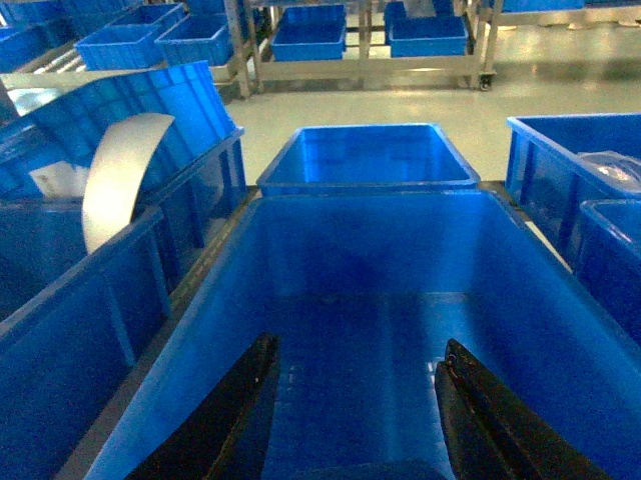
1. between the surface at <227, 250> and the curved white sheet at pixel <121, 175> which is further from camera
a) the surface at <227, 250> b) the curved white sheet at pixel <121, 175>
b
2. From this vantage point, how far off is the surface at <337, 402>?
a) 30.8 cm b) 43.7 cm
b
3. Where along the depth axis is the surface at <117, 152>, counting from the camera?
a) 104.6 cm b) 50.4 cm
b
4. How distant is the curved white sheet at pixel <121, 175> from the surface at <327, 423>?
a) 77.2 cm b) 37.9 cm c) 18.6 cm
b
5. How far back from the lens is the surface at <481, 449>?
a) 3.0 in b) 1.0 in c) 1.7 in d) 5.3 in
a
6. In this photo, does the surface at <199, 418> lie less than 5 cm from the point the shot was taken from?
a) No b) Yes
a
